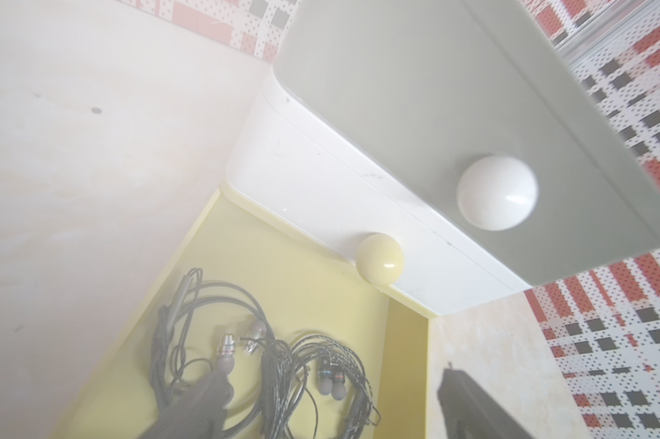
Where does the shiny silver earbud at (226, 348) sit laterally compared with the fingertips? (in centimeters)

7.3 centimetres left.

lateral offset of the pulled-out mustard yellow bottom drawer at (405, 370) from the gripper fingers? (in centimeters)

It's 5.9 centimetres right.

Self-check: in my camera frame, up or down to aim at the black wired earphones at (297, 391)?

Needs to go down.

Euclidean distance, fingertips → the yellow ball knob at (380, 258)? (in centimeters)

It measures 7.4 centimetres.

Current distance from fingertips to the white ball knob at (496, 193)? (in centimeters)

The gap is 9.0 centimetres.

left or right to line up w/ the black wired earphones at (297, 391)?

For the black wired earphones at (297, 391), it's left.

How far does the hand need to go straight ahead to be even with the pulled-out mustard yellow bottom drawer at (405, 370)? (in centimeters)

Approximately 9.4 centimetres.

